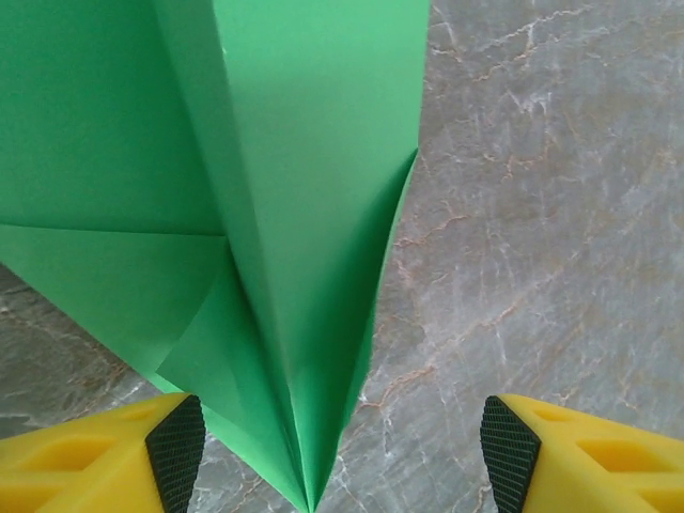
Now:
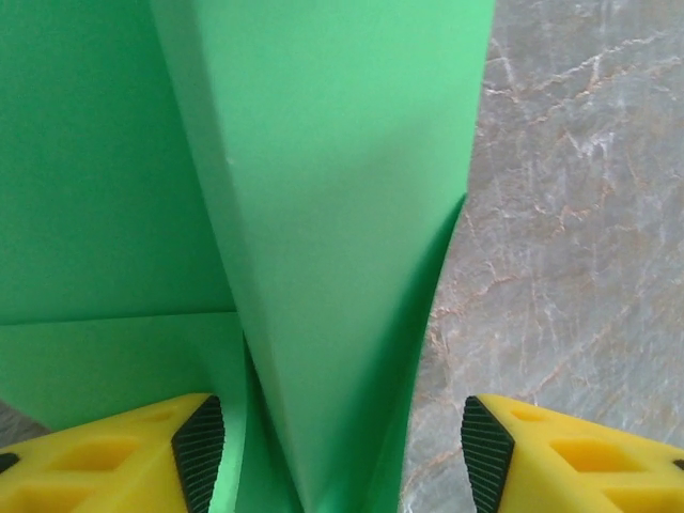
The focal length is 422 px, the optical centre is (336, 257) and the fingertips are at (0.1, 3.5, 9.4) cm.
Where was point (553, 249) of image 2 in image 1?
[503, 193]
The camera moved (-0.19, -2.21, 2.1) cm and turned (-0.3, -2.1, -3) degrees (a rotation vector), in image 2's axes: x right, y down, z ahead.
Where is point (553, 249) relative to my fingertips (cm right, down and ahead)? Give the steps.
Same point in image 1: (503, 193)
Lens distortion: small
With the camera's turn undone = (503, 193) rotated by (0.3, 2.1, 3) degrees = (525, 199)
Parallax in y = 199 − 249 = -50 px
Pixels from centre = 199 − 257 = -58 px
Depth = (focal length × move down − pixels from centre × move ahead) / parallax = (422 × (-2.21) − (-58) × 2.1) / (-50) = (-932.62 − (-121.8)) / (-50) = -810.82 / (-50) = 16.2 cm
Right of the camera = (x − centre x) × depth / focal length = (553 − 336) × 16.2 / 422 = 8.3 cm
Down from the camera = (y − centre y) × depth / focal length = (249 − 257) × 16.2 / 422 = -0.3 cm
Offset = (right, down, depth) − fingertips = (8.3, -0.3, 16.2) − (0.1, 3.5, 9.4) = (8.2, -3.8, 6.8) cm
If I closed now, would that point be between the fingertips? no
